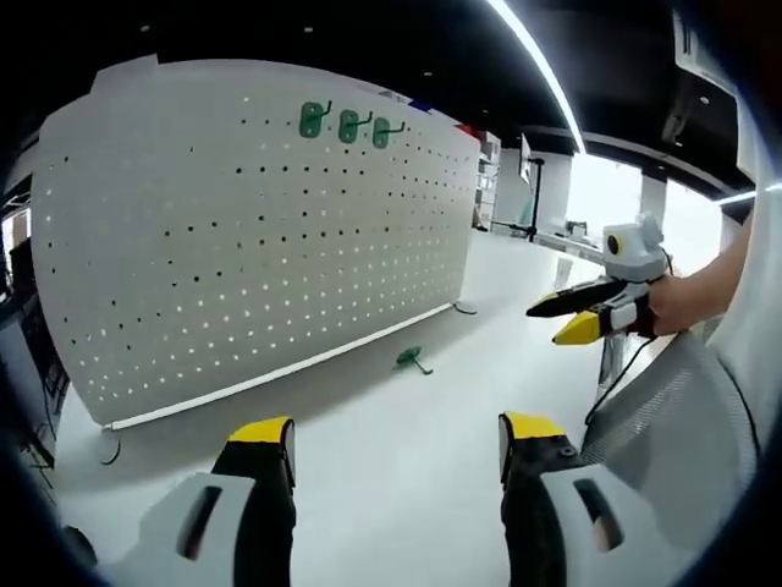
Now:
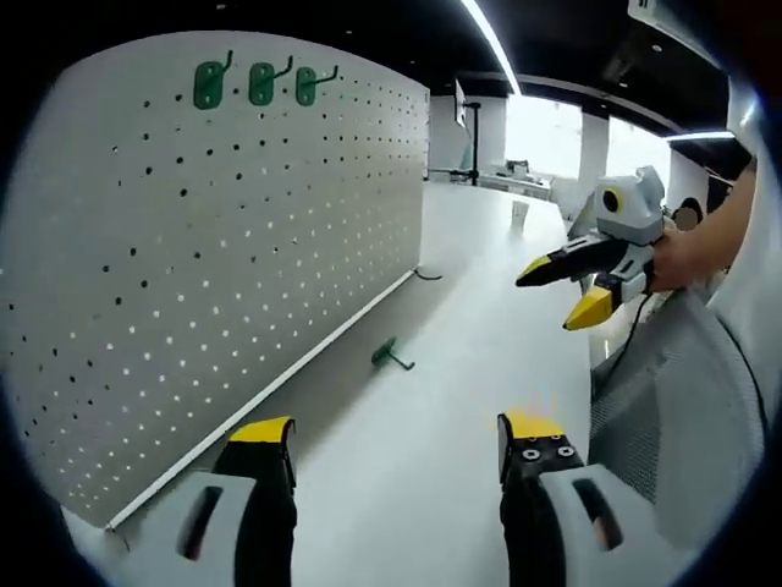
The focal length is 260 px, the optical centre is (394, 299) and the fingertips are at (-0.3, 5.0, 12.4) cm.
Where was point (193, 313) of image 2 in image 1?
[246, 284]
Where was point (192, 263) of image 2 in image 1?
[255, 247]
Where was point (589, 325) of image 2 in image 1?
[577, 343]
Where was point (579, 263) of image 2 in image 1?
[585, 301]
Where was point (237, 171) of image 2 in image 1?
[324, 189]
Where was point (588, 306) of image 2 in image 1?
[574, 324]
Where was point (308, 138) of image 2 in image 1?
[378, 174]
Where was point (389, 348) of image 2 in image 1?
[415, 355]
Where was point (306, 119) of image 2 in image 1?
[378, 158]
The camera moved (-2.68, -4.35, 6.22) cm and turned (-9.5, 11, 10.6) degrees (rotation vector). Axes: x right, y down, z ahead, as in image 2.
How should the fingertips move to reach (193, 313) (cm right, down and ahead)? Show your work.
In image 1: (246, 284)
Lens distortion: too large to triangulate
Depth: about 16.7 cm
Right of the camera: about -16.6 cm
Down from the camera: about 1.2 cm
From the fingertips = (right, down, depth) - fingertips = (-16.6, 1.2, 16.7) - (-0.3, 5.0, 12.4) = (-16.3, -3.8, 4.3) cm
Between the fingers? no
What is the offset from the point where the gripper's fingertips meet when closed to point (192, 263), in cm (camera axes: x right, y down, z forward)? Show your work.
In image 1: (255, 247)
Lens distortion: too large to triangulate
Depth: about 15.6 cm
Right of the camera: about -15.8 cm
Down from the camera: about -2.8 cm
From the fingertips = (right, down, depth) - fingertips = (-15.8, -2.8, 15.6) - (-0.3, 5.0, 12.4) = (-15.5, -7.8, 3.2) cm
Between the fingers? no
